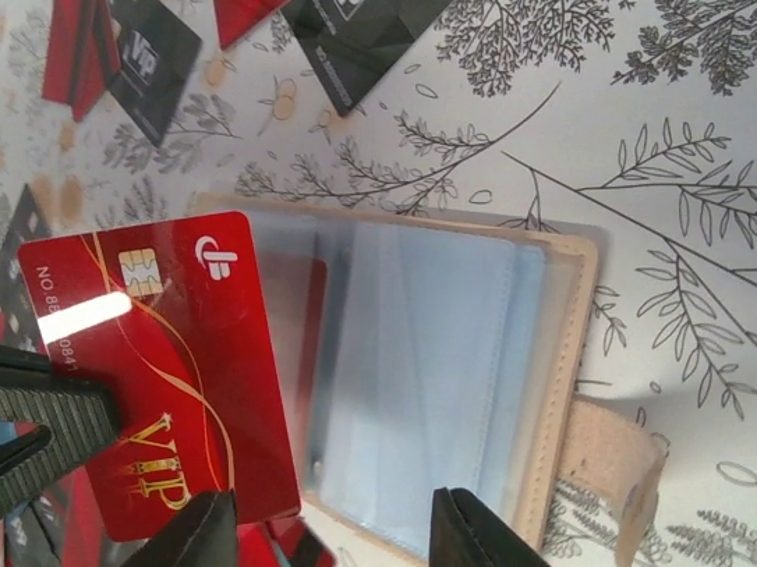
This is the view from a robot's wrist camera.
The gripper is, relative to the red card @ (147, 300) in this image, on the right.
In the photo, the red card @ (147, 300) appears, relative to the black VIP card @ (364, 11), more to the left.
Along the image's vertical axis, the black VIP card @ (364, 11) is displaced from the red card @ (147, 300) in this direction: up.
